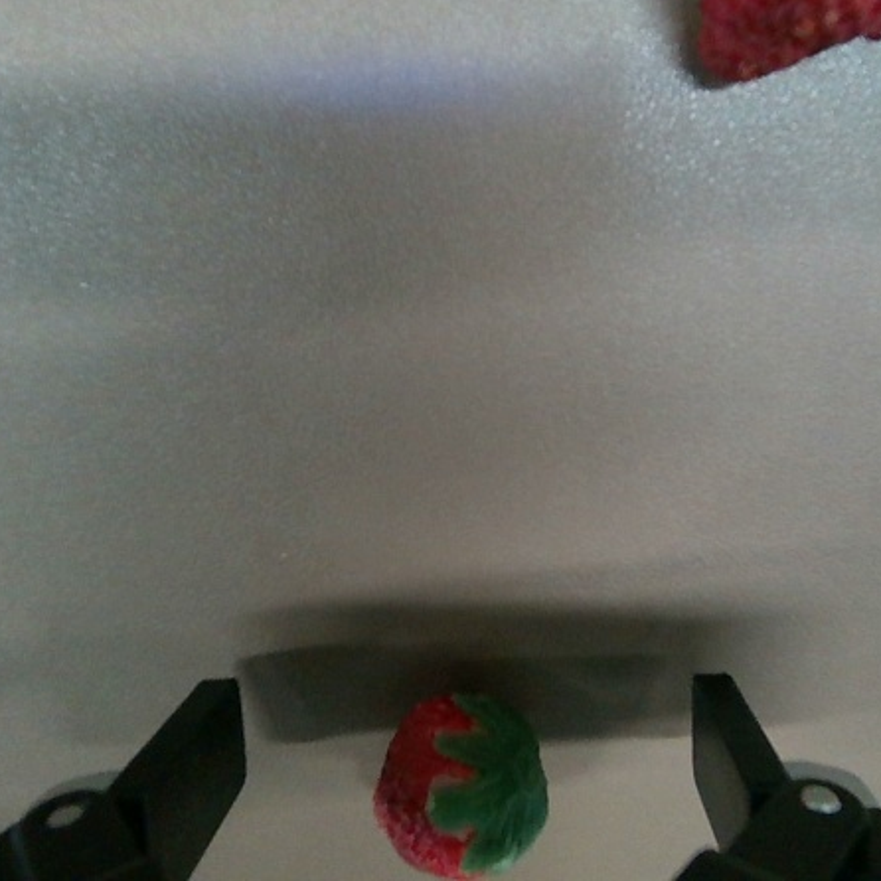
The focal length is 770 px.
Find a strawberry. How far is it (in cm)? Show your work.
Position in the image: (463, 791)
Edge pixels: (378, 787), (546, 787)
Size in pixels = 546 - 378 = 168 px
Real size ~ 3.0 cm
Distance = focal length * real size / size in pixels = 770 * 3.0 / 168 = 13.8 cm
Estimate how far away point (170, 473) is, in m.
0.13
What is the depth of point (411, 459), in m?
0.13
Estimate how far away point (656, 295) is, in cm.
12.1
